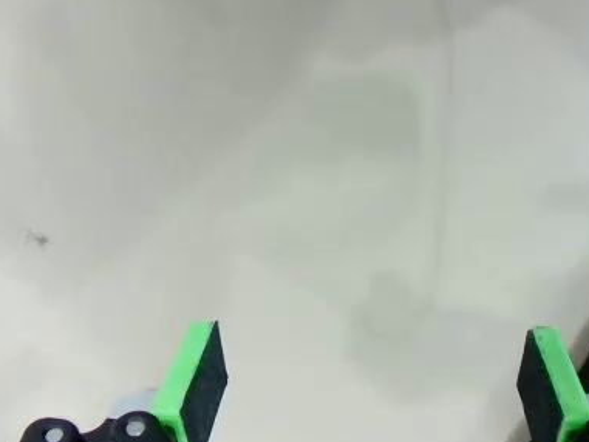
Input: Is pixel (394, 95) less than 600 mm away from where the picture was taken?
Output: yes
Input: Estimate how far from the lens pixel (206, 87) is. [mm] Reply in plain English.
Output: Somewhere near 274 mm.
Input: For this image, determine the depth of pixel (79, 5). [mm] Reply in plain English.
Output: 276 mm or so.
Input: Let me know the depth of pixel (480, 197). [mm] Reply in plain English.
Output: 272 mm.
Input: Find the distance between pixel (526, 65) and pixel (480, 197). [mm] Reply in plain English.
Output: About 81 mm, straight-line.
Input: How far from the camera would you say pixel (150, 130) is in mm? Reply in plain English.
Output: I'd say 272 mm.
